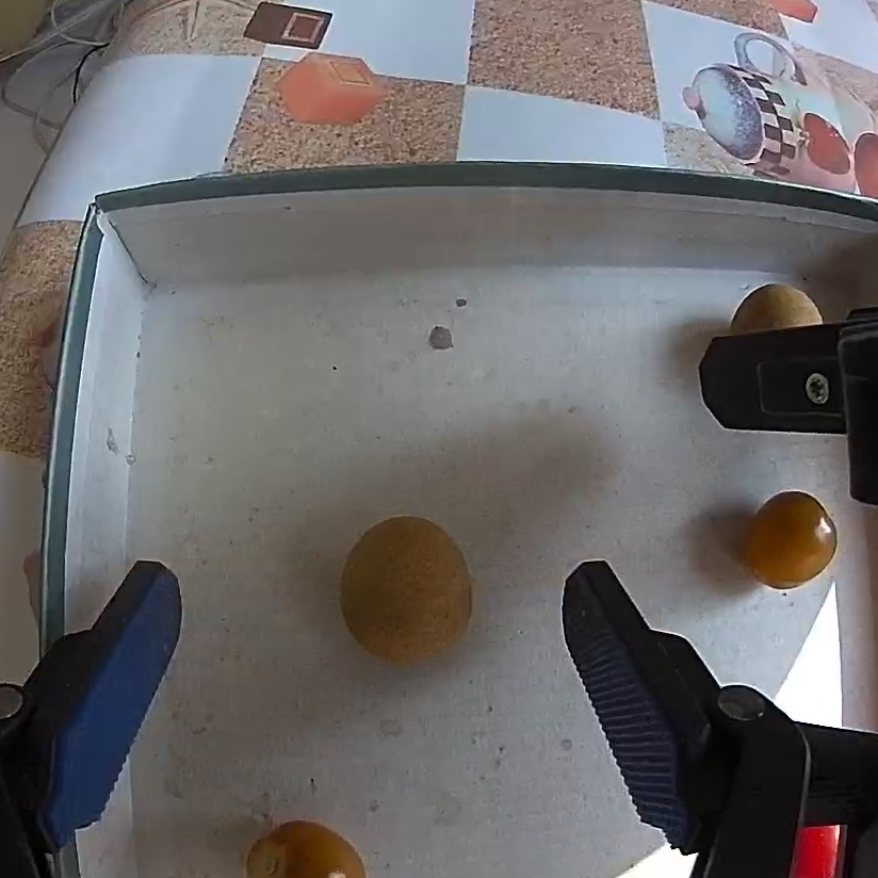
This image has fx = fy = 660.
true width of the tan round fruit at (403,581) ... 0.026 metres
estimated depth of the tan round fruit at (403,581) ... 0.120 metres
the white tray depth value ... 0.149 metres
